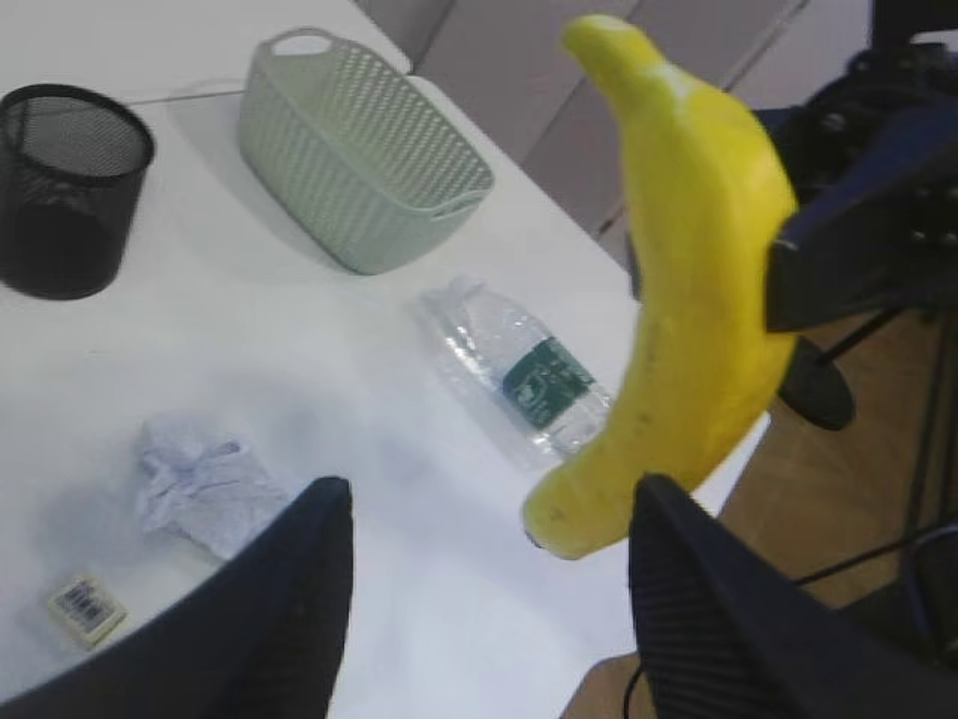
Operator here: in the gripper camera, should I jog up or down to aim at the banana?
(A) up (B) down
(A) up
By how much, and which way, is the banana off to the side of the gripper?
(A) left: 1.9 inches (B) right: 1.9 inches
(B) right: 1.9 inches
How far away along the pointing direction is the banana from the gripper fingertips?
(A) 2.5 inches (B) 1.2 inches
(A) 2.5 inches
